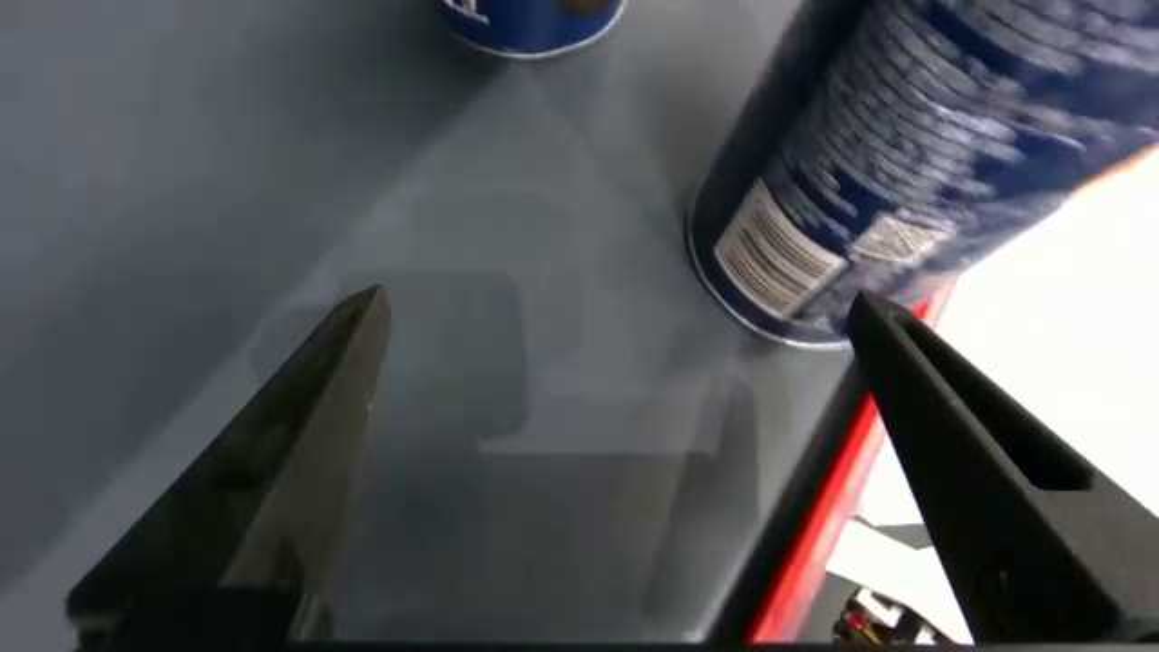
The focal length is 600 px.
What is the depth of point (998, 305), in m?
0.176
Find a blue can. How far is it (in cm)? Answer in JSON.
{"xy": [517, 28], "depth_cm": 18.0}
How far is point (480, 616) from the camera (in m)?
0.135
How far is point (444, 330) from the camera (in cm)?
15.8
